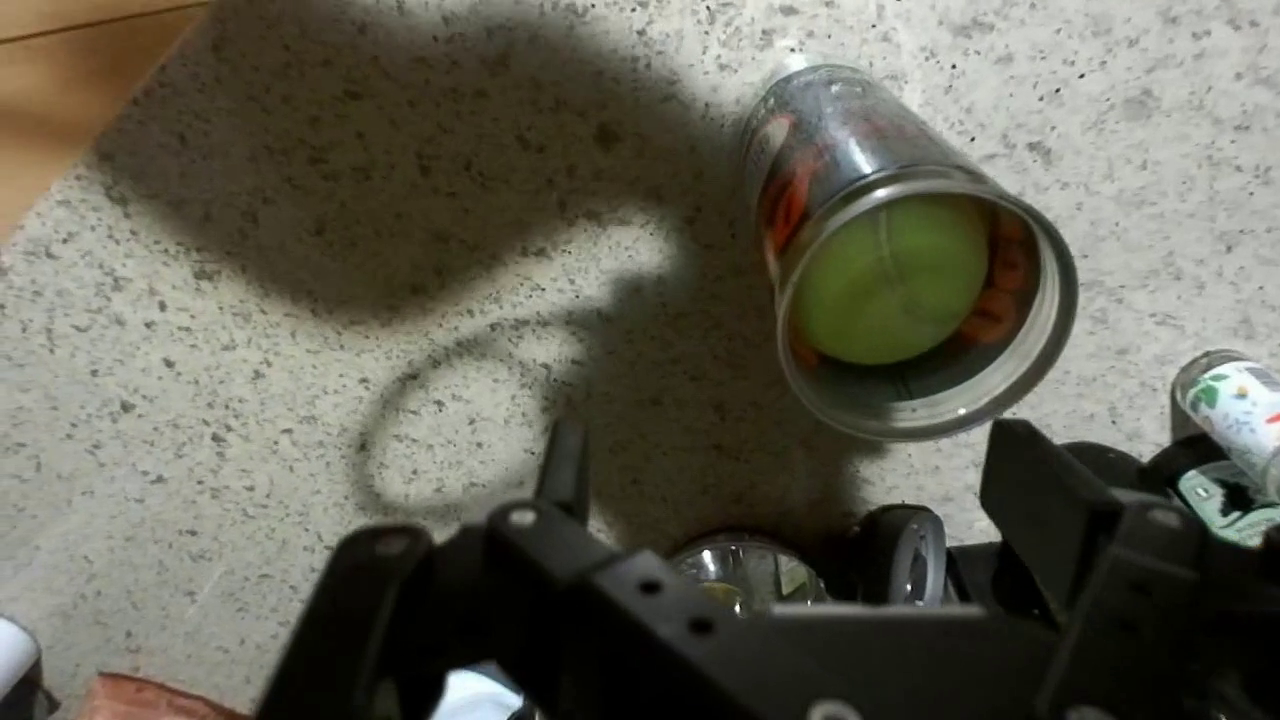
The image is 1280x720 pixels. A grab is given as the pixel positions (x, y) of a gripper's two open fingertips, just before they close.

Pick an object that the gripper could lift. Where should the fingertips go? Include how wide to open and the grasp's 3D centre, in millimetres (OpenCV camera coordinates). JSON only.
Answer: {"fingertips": [[770, 331], [1010, 177]], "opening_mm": 90, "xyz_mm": [80, -34, 246]}

